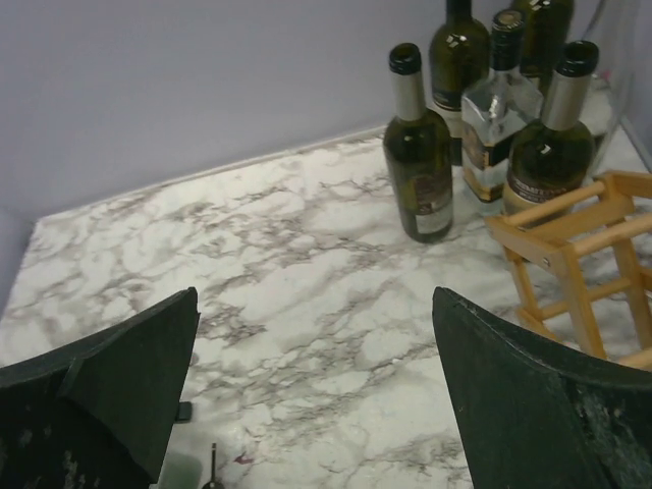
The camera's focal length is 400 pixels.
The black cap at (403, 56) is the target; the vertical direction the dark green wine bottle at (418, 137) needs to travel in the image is up.
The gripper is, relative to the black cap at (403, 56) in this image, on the left.
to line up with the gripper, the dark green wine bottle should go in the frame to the left.
